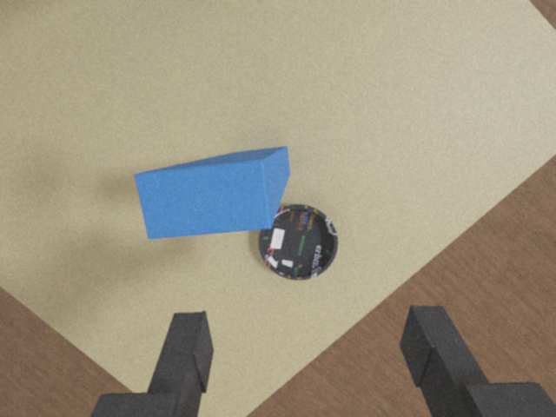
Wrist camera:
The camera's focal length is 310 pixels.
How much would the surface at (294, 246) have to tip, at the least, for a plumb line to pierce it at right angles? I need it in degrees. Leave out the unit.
0

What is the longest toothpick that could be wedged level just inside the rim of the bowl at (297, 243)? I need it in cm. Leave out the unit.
8

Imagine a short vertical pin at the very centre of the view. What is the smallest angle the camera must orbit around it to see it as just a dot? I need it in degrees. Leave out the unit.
14

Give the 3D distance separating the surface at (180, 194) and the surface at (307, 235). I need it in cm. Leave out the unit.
23

